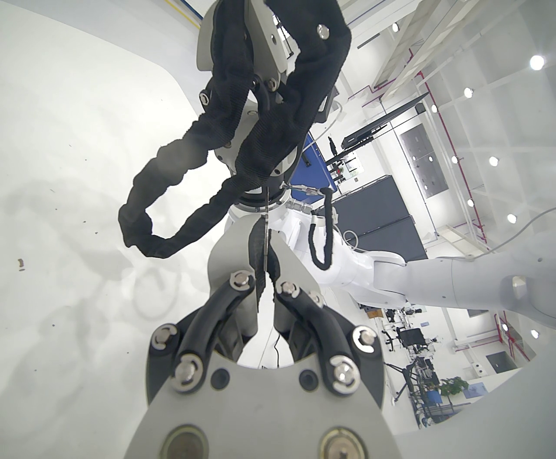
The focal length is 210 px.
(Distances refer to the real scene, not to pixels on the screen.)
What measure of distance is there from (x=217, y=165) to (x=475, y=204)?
719.5cm

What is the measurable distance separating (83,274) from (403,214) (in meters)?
4.123

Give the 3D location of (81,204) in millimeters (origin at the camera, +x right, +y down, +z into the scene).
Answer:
(-224, -34, 242)

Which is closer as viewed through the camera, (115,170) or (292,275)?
(292,275)

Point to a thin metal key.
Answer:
(266, 208)

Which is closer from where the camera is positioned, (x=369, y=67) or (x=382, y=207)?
(x=382, y=207)

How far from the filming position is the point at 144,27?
1784 mm

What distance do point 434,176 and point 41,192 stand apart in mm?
7198

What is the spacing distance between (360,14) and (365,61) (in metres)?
1.753

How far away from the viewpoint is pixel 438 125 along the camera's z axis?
505.2 centimetres

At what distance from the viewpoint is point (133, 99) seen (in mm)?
399

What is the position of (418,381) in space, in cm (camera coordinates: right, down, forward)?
(310.6, 301.8, 397.1)

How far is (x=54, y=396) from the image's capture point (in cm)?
15.3

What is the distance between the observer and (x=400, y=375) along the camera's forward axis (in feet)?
13.403

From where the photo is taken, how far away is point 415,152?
535.8 cm

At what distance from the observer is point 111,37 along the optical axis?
4.454 ft

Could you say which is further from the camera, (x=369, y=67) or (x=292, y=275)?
(x=369, y=67)

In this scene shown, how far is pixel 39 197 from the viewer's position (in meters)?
0.206
